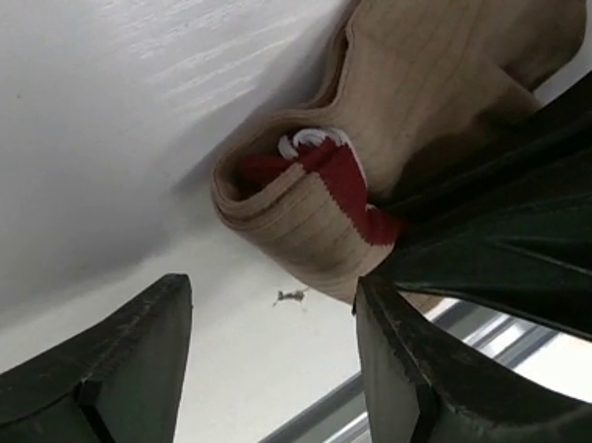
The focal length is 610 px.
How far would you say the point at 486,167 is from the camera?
156 mm

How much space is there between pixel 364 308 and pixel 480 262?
4.8 cm

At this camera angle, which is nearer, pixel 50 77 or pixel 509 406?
pixel 509 406

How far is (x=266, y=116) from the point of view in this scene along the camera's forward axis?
151mm

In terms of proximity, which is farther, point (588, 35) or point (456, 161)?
point (588, 35)

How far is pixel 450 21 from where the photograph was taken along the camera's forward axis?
159mm

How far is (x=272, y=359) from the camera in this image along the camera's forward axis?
0.21 m

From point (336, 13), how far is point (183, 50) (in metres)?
0.04

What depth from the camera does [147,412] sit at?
0.11 meters

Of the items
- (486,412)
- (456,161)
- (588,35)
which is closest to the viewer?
(486,412)

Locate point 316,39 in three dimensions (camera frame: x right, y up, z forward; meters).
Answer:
(0.005, 0.044, 0.146)

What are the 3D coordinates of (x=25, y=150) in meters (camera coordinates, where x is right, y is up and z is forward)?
(-0.054, 0.014, 0.122)

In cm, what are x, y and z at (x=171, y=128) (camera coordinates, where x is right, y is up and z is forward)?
(-2.8, 2.1, 13.8)

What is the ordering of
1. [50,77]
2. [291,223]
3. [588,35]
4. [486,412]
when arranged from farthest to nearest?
[588,35] > [291,223] > [50,77] > [486,412]

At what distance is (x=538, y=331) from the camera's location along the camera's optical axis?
1.123 ft

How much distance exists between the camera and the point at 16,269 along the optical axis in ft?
0.45

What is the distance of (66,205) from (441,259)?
9.6 cm

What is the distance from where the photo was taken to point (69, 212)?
13.6 centimetres

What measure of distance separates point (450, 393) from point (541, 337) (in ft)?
0.99

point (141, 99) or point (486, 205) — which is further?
point (486, 205)

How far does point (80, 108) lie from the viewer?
123 mm

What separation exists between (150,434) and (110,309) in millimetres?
55
